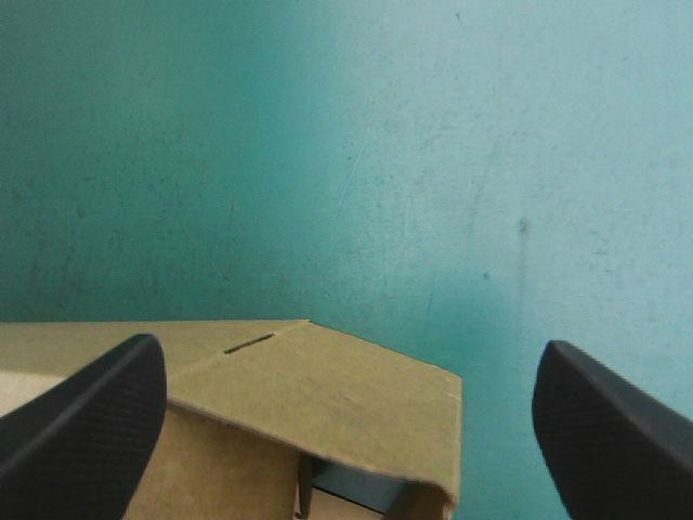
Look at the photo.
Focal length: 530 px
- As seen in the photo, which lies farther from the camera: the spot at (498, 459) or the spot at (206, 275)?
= spot at (206, 275)
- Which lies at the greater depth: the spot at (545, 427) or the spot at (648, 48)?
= spot at (648, 48)
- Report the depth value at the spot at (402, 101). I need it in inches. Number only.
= 13.8
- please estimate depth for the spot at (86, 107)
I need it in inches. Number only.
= 15.9
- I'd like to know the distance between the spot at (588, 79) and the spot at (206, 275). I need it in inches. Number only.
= 10.8
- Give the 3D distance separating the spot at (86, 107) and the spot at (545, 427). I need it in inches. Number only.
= 15.6
